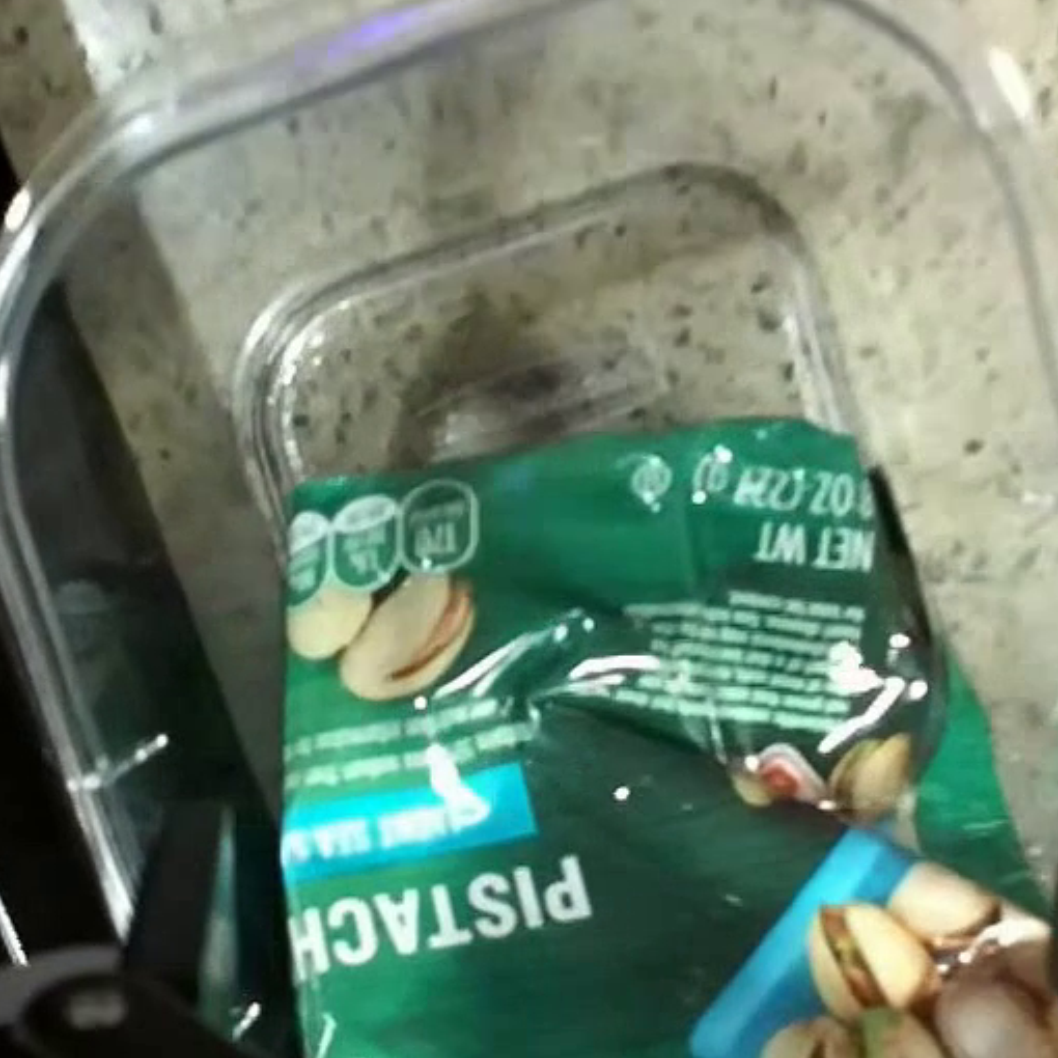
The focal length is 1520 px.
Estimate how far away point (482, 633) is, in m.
0.200
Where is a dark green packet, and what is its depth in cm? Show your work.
Position in the image: (623, 675)
Opposite edges: (284, 871), (999, 797)
Apparent size = √((999 − 284)² + (871 − 797)²) = 719 px
Physical size ≈ 9.3 cm
Depth = focal length × physical size / apparent size = 1520 × 9.3 / 719 = 19.7 cm
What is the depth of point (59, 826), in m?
0.219
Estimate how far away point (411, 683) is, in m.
0.199
